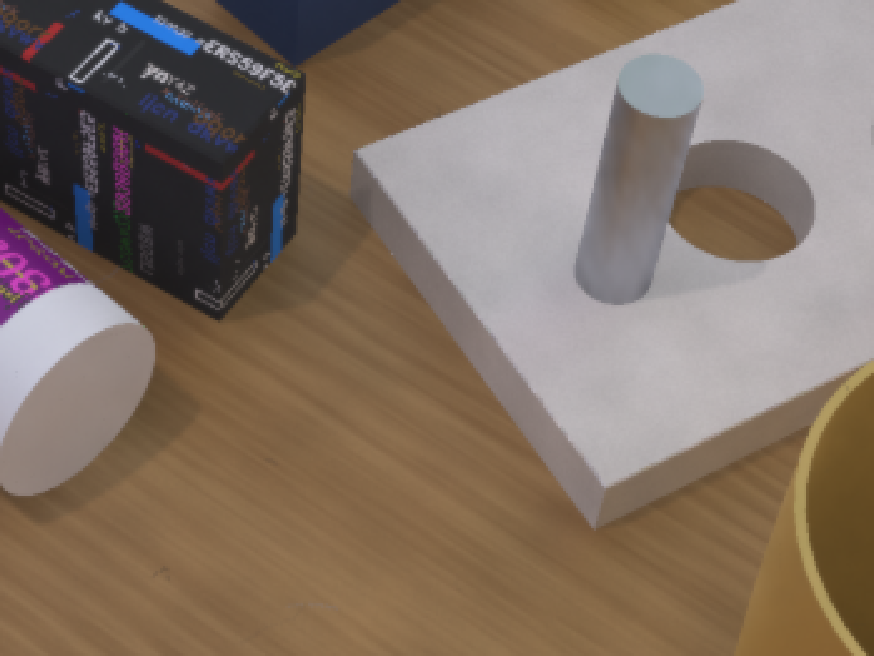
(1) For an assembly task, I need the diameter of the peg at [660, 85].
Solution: approximately 1.8 cm
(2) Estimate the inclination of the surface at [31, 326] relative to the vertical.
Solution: approximately 84 deg
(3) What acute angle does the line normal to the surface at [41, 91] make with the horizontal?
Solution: approximately 0 deg
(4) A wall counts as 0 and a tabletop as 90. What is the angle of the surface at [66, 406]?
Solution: approximately 0 deg
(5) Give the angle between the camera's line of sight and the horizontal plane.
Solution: approximately 53 deg
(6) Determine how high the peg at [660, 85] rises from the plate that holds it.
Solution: approximately 6.4 cm
